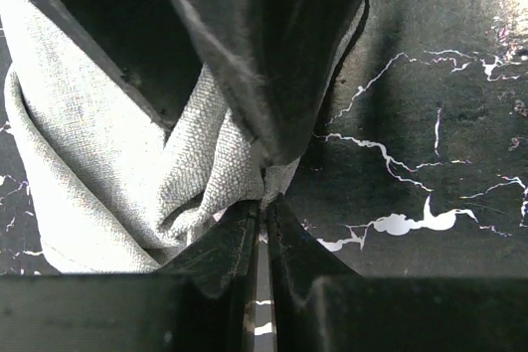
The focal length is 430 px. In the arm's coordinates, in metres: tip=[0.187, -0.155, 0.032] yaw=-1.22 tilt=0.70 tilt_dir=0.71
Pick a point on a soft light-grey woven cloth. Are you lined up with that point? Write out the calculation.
Soft light-grey woven cloth: pixel (132, 192)
Going straight down, the gripper lands at: (279, 179)
Gap right in the picture ≈ -0.051 m
Gap up in the picture ≈ -0.004 m
Picture right, in the arm's axes = (cos(yaw), sin(yaw)) = (cos(-1.22), sin(-1.22)) = (0.344, -0.939)
Picture up, in the arm's axes = (-sin(yaw), cos(yaw)) = (0.939, 0.344)
Move = gap right × picture right + gap up × picture up = -0.051 × (0.344, -0.939) + (-0.004) × (0.939, 0.344) = (-0.021, 0.047) m
Goal = tip + move = (0.187, -0.155) + (-0.021, 0.047) = (0.166, -0.108) m
Length of the move = √((-0.021)² + 0.047²) = 0.051 m
Lined up (within 0.02 m)? 0.051 ≥ 0.02, so no
